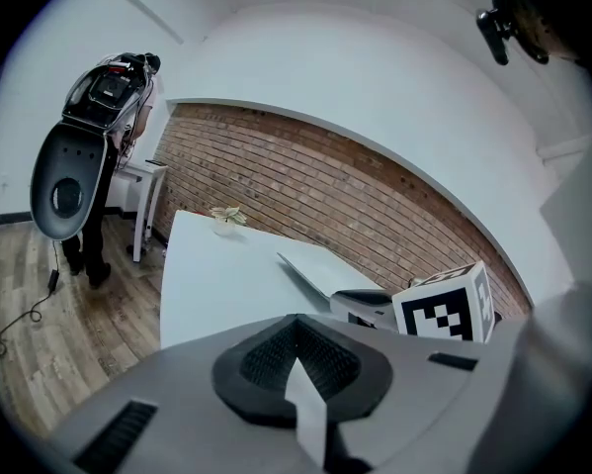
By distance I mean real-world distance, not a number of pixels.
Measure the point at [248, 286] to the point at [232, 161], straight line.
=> 1.060 metres
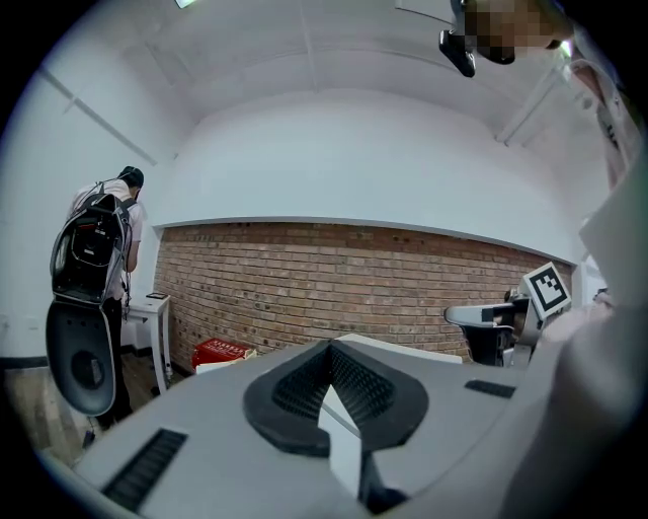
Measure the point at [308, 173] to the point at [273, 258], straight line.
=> 0.631 metres
